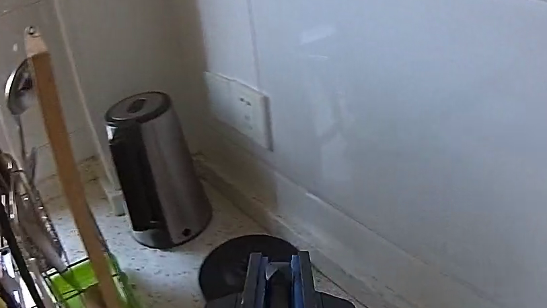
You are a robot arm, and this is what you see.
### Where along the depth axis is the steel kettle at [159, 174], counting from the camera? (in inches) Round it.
25 inches

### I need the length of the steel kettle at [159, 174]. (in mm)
268 millimetres

